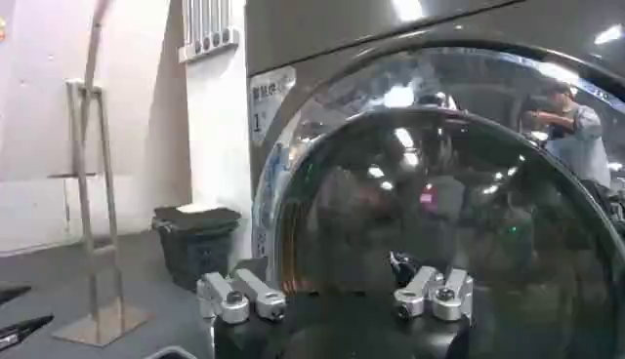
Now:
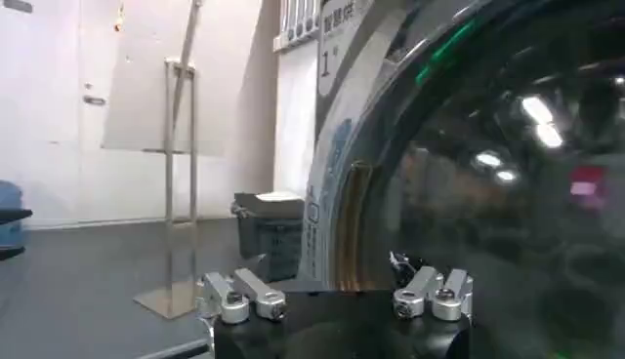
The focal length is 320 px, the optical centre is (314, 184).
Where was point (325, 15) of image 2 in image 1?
[253, 85]
